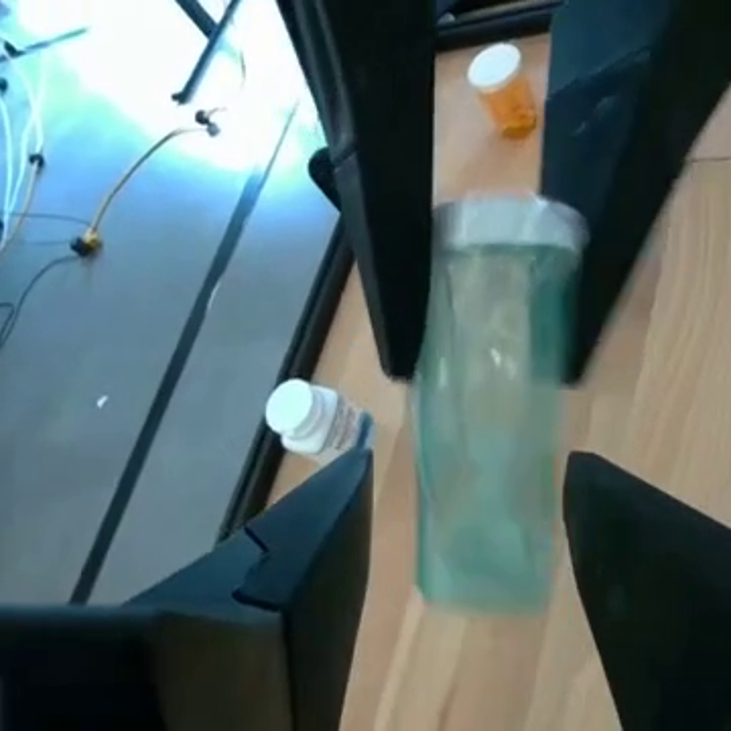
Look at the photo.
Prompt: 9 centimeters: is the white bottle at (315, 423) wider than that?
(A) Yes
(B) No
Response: (B)

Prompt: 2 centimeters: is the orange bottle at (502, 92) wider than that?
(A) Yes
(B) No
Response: (A)

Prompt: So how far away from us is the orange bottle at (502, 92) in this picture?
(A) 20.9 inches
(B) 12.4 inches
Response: (A)

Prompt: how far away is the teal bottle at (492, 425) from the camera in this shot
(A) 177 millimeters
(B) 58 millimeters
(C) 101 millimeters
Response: (C)

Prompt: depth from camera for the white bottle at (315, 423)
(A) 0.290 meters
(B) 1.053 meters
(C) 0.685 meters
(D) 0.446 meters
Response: (D)

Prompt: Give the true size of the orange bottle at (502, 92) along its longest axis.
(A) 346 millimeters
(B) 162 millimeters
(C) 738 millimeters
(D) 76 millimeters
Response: (D)

